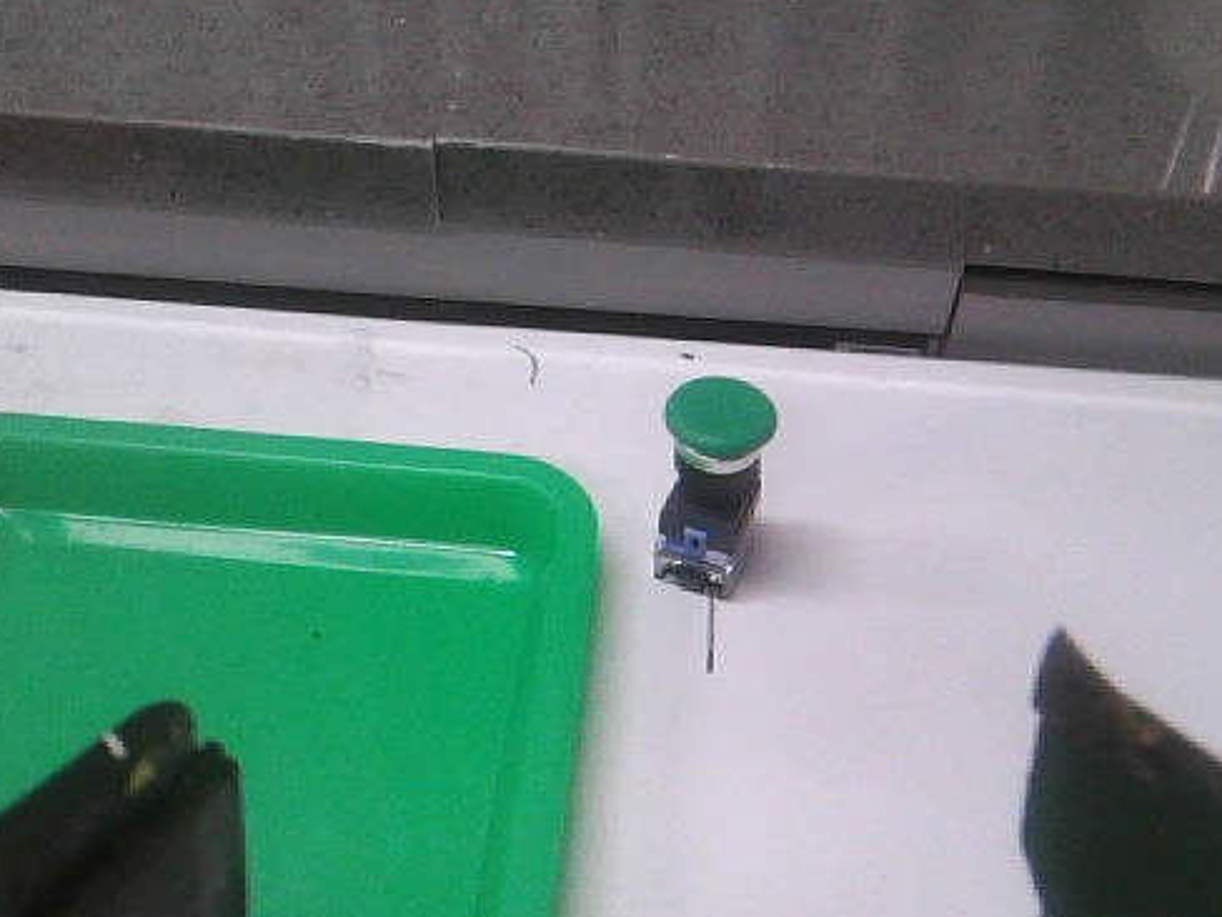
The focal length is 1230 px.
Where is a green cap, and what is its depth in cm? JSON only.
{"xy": [719, 417], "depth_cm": 41.0}
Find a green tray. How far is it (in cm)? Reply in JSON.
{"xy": [369, 612], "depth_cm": 43.6}
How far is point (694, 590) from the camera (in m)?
0.448
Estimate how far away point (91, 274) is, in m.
0.581
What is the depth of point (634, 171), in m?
0.504
